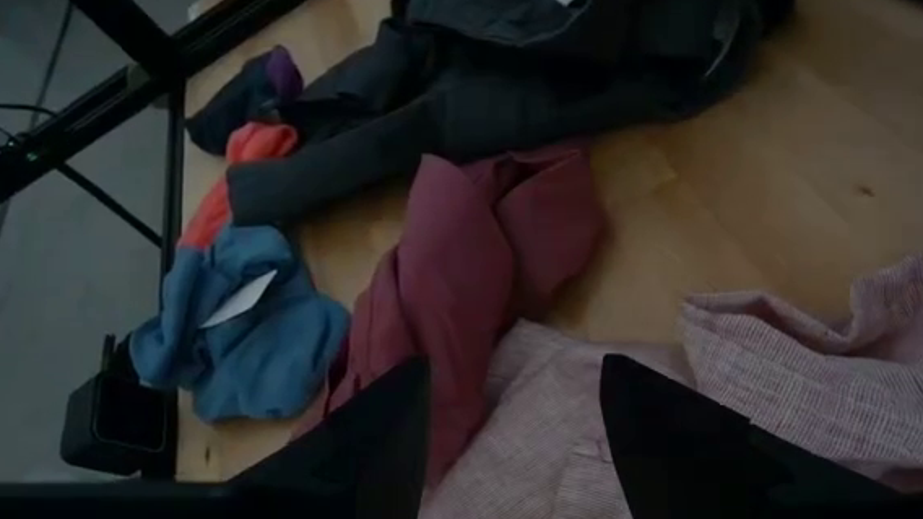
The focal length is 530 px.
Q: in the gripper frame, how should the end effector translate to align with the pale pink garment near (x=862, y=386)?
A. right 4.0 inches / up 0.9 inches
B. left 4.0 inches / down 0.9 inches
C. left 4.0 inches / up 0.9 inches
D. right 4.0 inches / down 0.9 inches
D
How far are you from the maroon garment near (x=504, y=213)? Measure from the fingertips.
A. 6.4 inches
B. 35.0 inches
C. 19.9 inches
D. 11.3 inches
A
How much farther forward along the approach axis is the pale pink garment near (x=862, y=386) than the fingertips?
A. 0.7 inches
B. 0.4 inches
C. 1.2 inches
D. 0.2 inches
C
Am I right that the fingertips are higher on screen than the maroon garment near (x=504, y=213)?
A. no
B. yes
A
